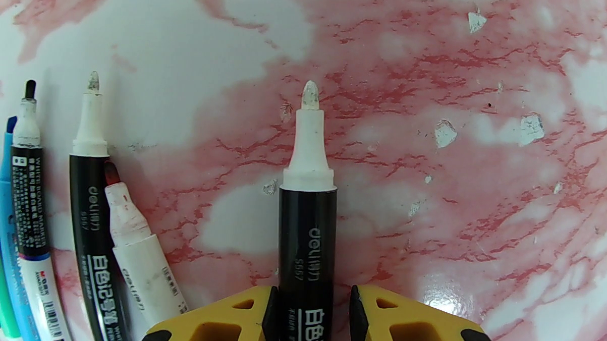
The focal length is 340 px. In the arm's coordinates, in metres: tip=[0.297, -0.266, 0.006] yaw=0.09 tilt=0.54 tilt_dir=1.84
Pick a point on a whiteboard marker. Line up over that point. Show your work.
Whiteboard marker: at (35, 223)
Where the gripper would land: (295, 287)
Gap right in the picture ≈ -0.098 m
Gap up in the picture ≈ 0.011 m
Picture right, in the arm's axes = (cos(yaw), sin(yaw)) = (cos(0.09), sin(0.09)) = (0.996, 0.090)
Picture up, in the arm's axes = (-sin(yaw), cos(yaw)) = (-0.090, 0.996)
Move = gap right × picture right + gap up × picture up = -0.098 × (0.996, 0.090) + 0.011 × (-0.090, 0.996) = (-0.099, 0.002) m
New position = tip + move = (0.297, -0.266) + (-0.099, 0.002) = (0.198, -0.264) m
Length of the move = √((-0.099)² + 0.002²) = 0.099 m
Lined up to begin with (within 0.02 m)? 0.099 ≥ 0.02, so no
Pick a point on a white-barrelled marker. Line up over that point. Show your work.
White-barrelled marker: at (133, 243)
Where the gripper would land: (295, 287)
Gap right in the picture ≈ -0.045 m
Gap up in the picture ≈ 0.013 m
Picture right, in the arm's axes = (cos(yaw), sin(yaw)) = (cos(0.09), sin(0.09)) = (0.996, 0.090)
Picture up, in the arm's axes = (-sin(yaw), cos(yaw)) = (-0.090, 0.996)
Move = gap right × picture right + gap up × picture up = -0.045 × (0.996, 0.090) + 0.013 × (-0.090, 0.996) = (-0.046, 0.009) m
New position = tip + move = (0.297, -0.266) + (-0.046, 0.009) = (0.251, -0.257) m
Length of the move = √((-0.046)² + 0.009²) = 0.047 m
Lined up to begin with (within 0.02 m)? 0.047 ≥ 0.02, so no
